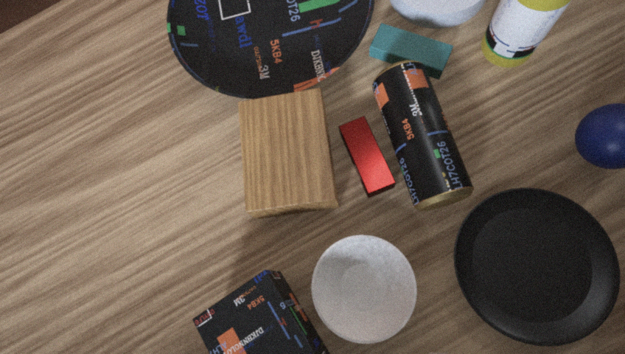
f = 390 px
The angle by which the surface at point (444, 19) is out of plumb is 0 degrees.
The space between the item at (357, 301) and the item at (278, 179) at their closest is 3.3cm.
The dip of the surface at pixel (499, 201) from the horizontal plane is 23 degrees.
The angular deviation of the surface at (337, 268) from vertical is 46 degrees.
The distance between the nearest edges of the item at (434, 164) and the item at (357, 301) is 3.9cm.
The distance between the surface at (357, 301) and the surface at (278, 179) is 13.2cm.
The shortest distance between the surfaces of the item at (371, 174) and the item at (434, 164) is 0.8cm.
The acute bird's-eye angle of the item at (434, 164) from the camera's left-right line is 75 degrees.
